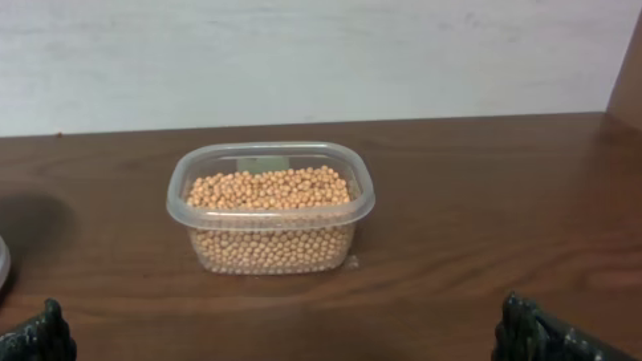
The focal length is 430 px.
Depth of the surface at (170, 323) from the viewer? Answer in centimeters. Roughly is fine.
About 30 cm.
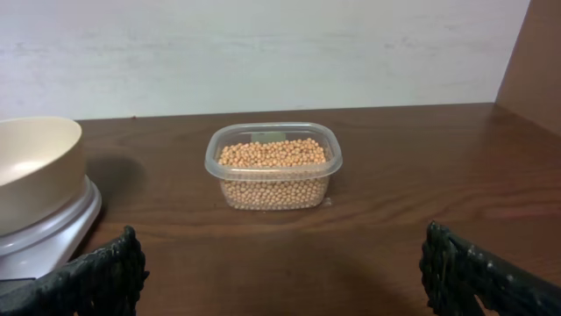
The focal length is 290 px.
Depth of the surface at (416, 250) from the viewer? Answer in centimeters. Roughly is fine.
About 29 cm.
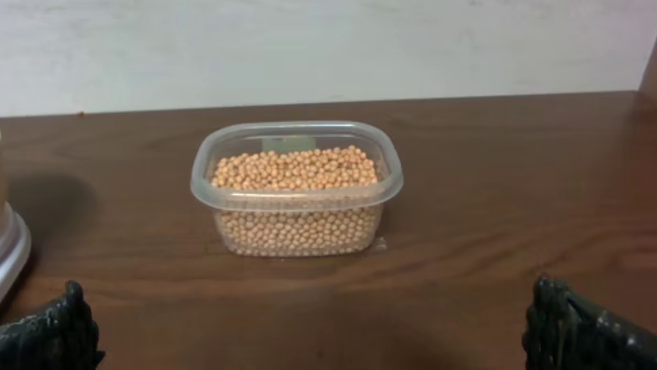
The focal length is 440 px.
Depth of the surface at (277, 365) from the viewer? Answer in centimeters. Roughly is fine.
About 27 cm.
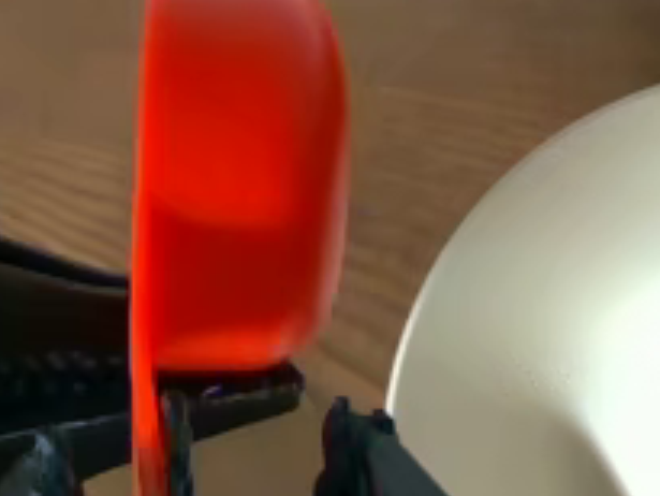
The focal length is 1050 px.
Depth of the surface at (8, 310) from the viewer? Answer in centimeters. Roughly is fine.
About 14 cm.
